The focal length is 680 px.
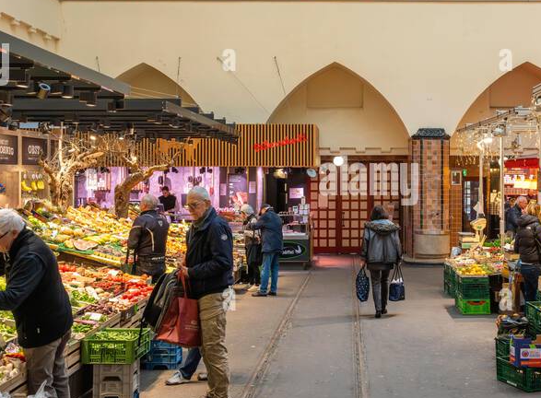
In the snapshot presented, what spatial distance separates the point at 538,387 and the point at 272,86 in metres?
12.7

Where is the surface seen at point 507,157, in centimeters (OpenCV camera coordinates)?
(598, -107, 1666)

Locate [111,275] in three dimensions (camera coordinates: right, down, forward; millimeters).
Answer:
(-1966, 967, 8951)

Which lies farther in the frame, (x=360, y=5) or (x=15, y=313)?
(x=360, y=5)

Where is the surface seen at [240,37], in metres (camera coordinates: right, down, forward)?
(-0.70, -4.05, 17.60)

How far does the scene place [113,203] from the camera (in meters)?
13.7

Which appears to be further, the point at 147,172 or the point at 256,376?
the point at 147,172

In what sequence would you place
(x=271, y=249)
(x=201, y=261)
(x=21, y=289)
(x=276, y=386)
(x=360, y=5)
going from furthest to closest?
(x=360, y=5), (x=271, y=249), (x=276, y=386), (x=201, y=261), (x=21, y=289)

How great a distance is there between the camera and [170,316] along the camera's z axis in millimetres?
5649

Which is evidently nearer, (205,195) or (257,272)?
(205,195)

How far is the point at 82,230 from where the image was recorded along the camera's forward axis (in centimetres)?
1070

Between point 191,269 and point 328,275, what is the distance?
989 centimetres

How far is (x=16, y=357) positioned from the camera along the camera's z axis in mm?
5393

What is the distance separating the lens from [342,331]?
8.94 meters

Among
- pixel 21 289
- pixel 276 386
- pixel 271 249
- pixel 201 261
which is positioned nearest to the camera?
pixel 21 289

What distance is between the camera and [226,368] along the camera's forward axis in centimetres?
545

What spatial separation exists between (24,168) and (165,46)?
7.10 meters

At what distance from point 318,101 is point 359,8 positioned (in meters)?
3.02

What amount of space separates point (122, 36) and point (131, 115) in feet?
26.9

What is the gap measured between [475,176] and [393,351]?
13765 millimetres

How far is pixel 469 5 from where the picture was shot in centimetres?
1689

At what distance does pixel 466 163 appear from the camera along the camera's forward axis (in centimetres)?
1994

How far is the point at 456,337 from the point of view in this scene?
8.38 metres
